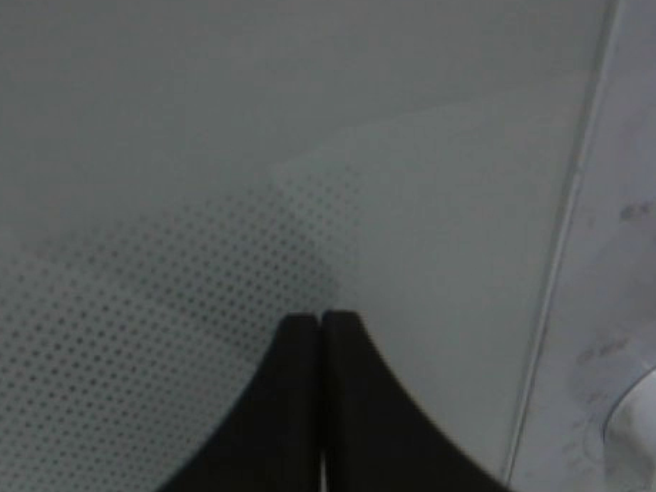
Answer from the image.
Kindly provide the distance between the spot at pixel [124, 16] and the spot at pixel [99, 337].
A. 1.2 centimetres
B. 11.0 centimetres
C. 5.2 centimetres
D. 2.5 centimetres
C.

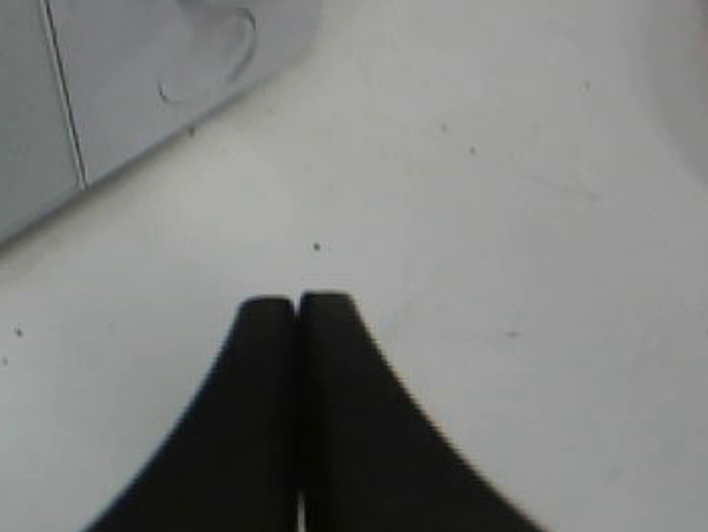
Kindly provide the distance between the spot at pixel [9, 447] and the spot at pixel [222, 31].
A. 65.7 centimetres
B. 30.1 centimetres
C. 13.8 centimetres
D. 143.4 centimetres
C.

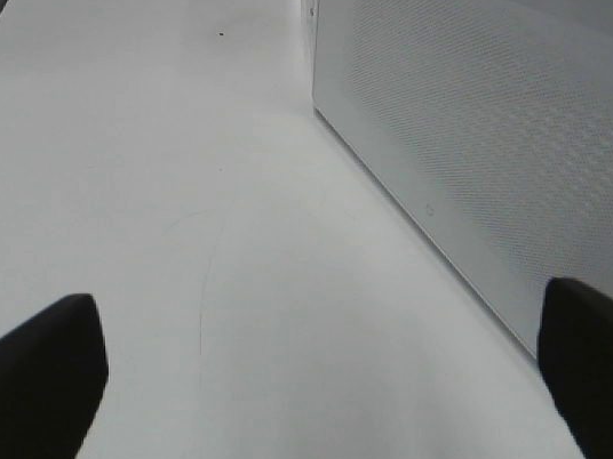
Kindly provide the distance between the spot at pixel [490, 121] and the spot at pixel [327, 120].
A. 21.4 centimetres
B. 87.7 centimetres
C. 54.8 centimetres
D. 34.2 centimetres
A.

